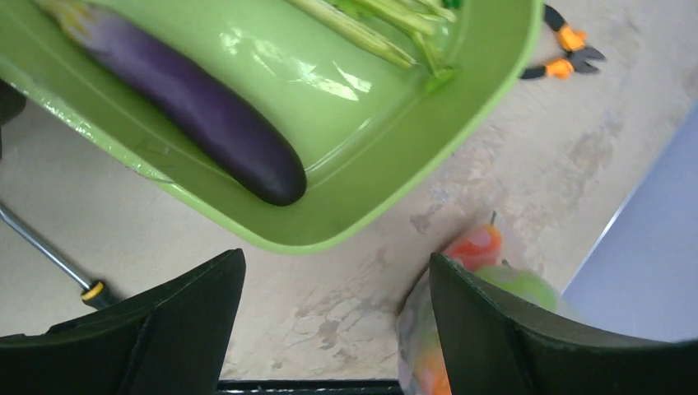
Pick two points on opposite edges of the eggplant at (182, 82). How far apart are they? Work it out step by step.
True size ~ 3.7 cm
Edge pixels: (160, 108), (198, 65)
Size in the image = sqrt((198 - 160)**2 + (108 - 65)**2) = 57 px
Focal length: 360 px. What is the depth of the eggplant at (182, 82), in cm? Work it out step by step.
Depth = focal length * true size / size in the image = 360 * 3.7 / 57 = 23.4 cm
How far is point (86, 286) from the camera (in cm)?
28.9
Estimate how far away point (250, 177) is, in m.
0.26
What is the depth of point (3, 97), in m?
0.21
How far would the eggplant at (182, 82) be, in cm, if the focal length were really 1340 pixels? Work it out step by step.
Depth = focal length * true size / size in the image = 1340 * 3.7 / 57 = 87.0 cm
